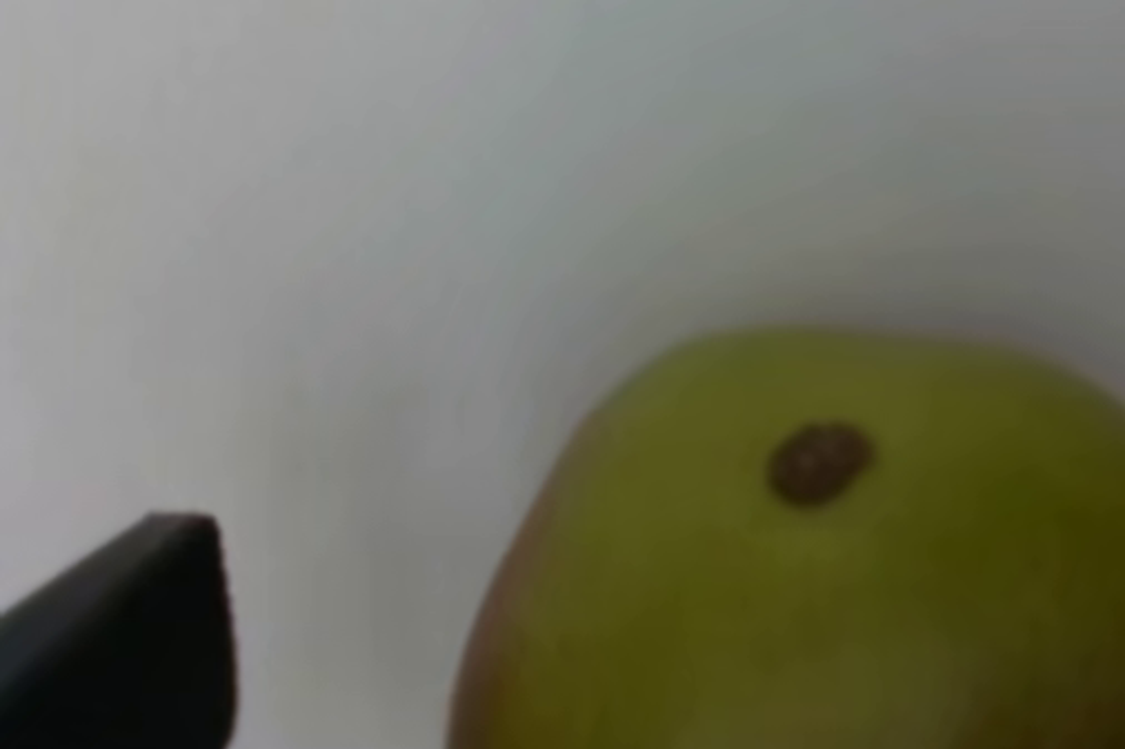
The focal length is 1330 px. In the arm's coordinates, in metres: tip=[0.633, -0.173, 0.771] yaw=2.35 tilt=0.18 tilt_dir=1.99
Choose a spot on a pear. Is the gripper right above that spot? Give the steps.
Pear: at (868, 567)
Where the gripper would land: (704, 399)
Error right in the picture ≈ 0.003 m
Error up in the picture ≈ 0.018 m (as if seen from straight overhead; perspective puts the point's pixel below the landing spot)
Picture right, in the arm's axes = (cos(yaw), sin(yaw)) = (cos(2.35), sin(2.35)) = (-0.703, 0.711)
Picture up, in the arm's axes = (-sin(yaw), cos(yaw)) = (-0.711, -0.703)
Move = error right × picture right + error up × picture up = 0.003 × (-0.703, 0.711) + 0.018 × (-0.711, -0.703) = (-0.015, -0.011) m
Goal = tip + move = (0.633, -0.173) + (-0.015, -0.011) = (0.618, -0.184) m
Distance to move = √((-0.015)² + (-0.011)²) = 0.019 m
Lined up (within 0.02 m)? 0.019 < 0.02, so yes
